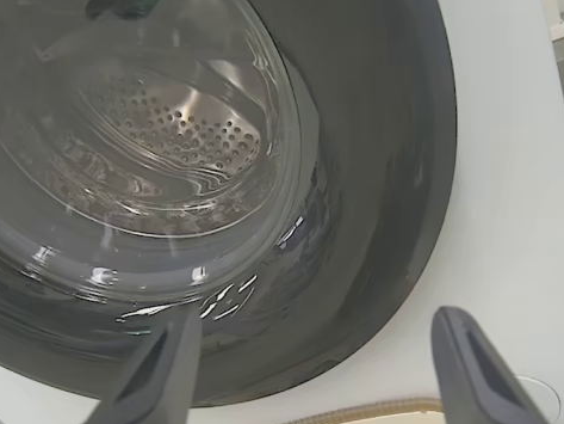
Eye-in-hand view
The door at (396, 97) is at a depth of 13.5 inches.
Comparing how far the surface at (354, 325) and the surface at (99, 307) are from the camera, the farther is the surface at (99, 307).
The surface at (211, 400) and the surface at (519, 208) differ in depth, and the closer of them is the surface at (519, 208).
The surface at (372, 36) is at a depth of 12.9 inches.
The depth of the surface at (515, 126) is 15.4 inches.
The z-distance from the camera to the surface at (363, 127) is 14.2 inches.
distance from the surface at (211, 400) to the door at (396, 97) is roughly 11.8 inches
Measured in 3D, the distance from the surface at (99, 307) to the surface at (372, 36) is 12.6 inches.
